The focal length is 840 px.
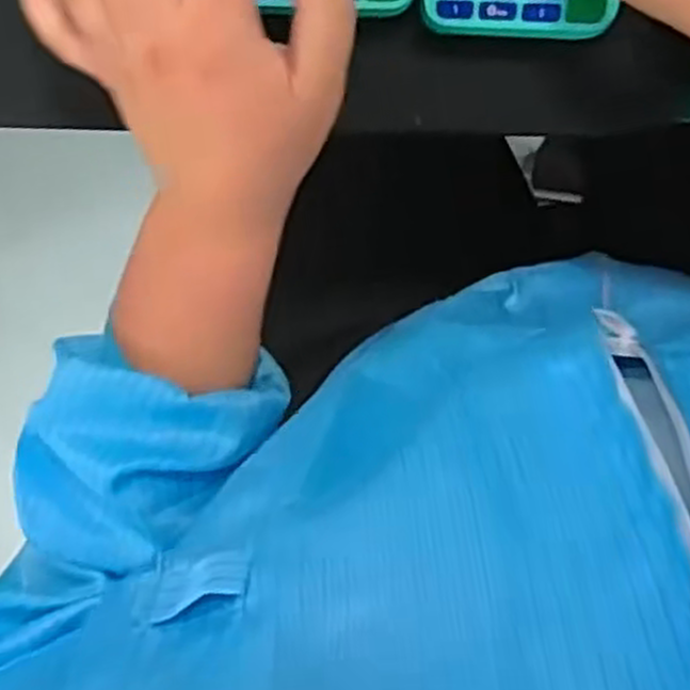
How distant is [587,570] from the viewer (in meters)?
0.207

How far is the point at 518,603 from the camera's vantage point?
203 mm

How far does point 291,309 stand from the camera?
0.656 m

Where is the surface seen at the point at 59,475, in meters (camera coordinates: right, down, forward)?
(-0.112, 0.050, 0.327)

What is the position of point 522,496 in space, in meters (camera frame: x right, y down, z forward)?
(0.042, 0.035, 0.224)

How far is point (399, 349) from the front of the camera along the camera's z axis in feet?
1.068

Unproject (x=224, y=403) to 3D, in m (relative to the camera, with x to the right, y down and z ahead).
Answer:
(-0.046, 0.021, 0.319)

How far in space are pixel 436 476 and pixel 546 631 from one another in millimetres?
46

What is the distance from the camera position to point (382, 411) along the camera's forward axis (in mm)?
274

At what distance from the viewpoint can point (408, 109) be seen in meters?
0.372

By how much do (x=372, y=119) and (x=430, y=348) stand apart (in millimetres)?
117

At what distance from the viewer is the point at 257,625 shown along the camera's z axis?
0.199m

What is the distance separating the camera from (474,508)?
222mm

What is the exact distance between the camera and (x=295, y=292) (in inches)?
25.66

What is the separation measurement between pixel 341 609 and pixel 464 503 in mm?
43

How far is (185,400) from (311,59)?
5.20 inches
